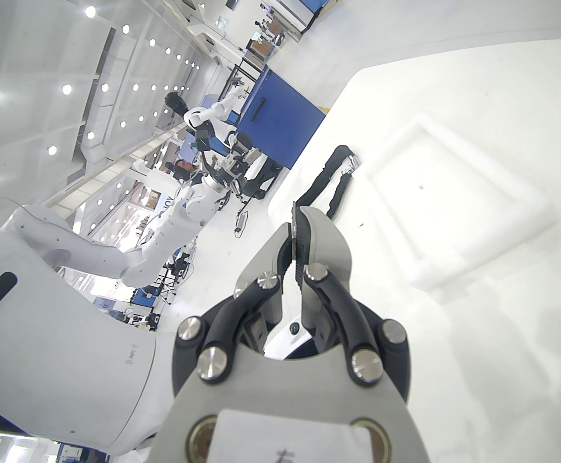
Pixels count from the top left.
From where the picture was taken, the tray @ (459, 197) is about 10.7 inches away.
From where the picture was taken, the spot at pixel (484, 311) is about 8.4 inches away.
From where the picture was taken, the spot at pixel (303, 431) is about 1.7 inches away.
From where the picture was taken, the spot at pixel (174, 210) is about 22.4 inches away.
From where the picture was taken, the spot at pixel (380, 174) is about 16.1 inches away.
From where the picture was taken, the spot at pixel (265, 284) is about 3.3 inches away.
